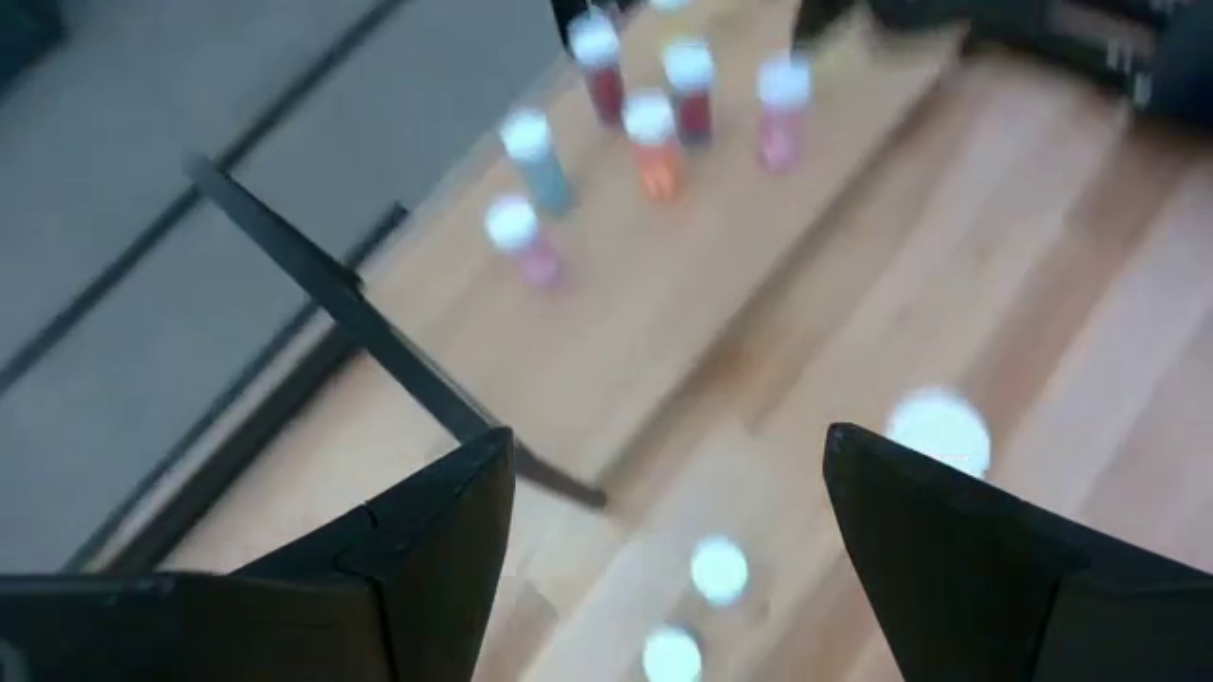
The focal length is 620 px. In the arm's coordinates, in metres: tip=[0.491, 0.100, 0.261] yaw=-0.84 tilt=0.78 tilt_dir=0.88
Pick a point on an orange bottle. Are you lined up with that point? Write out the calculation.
Orange bottle: pixel (651, 124)
Spot straight below the gripper: (696, 556)
Gap right in the picture ≈ -0.011 m
Gap up in the picture ≈ 0.211 m
Picture right, in the arm's axes = (cos(yaw), sin(yaw)) = (cos(-0.84), sin(-0.84)) = (0.667, -0.745)
Picture up, in the arm's axes = (-sin(yaw), cos(yaw)) = (0.745, 0.667)
Move = gap right × picture right + gap up × picture up = -0.011 × (0.667, -0.745) + 0.211 × (0.745, 0.667) = (0.150, 0.149) m
Target = tip + move = (0.491, 0.100) + (0.150, 0.149) = (0.641, 0.249) m
Distance to move = √(0.150² + 0.149²) = 0.211 m
Lined up (within 0.02 m)? 0.211 ≥ 0.02, so no
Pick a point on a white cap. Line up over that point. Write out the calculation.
White cap: pixel (512, 220)
Spot straight below the gripper: (696, 556)
Gap right in the picture ≈ -0.085 m
Gap up in the picture ≈ 0.160 m
Picture right, in the arm's axes = (cos(yaw), sin(yaw)) = (cos(-0.84), sin(-0.84)) = (0.667, -0.745)
Picture up, in the arm's axes = (-sin(yaw), cos(yaw)) = (0.745, 0.667)
Move = gap right × picture right + gap up × picture up = -0.085 × (0.667, -0.745) + 0.160 × (0.745, 0.667) = (0.063, 0.170) m
Target = tip + move = (0.491, 0.100) + (0.063, 0.170) = (0.554, 0.270) m
Distance to move = √(0.063² + 0.170²) = 0.181 m
Already lined up (within 0.02 m)? 0.181 ≥ 0.02, so no
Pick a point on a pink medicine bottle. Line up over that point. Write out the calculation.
Pink medicine bottle: pixel (785, 72)
Spot straight below the gripper: (696, 556)
Gap right in the picture ≈ 0.060 m
Gap up in the picture ≈ 0.232 m
Picture right, in the arm's axes = (cos(yaw), sin(yaw)) = (cos(-0.84), sin(-0.84)) = (0.667, -0.745)
Picture up, in the arm's axes = (-sin(yaw), cos(yaw)) = (0.745, 0.667)
Move = gap right × picture right + gap up × picture up = 0.060 × (0.667, -0.745) + 0.232 × (0.745, 0.667) = (0.213, 0.110) m
Target = tip + move = (0.491, 0.100) + (0.213, 0.110) = (0.704, 0.210) m
Distance to move = √(0.213² + 0.110²) = 0.240 m
Already lined up (within 0.02 m)? 0.240 ≥ 0.02, so no
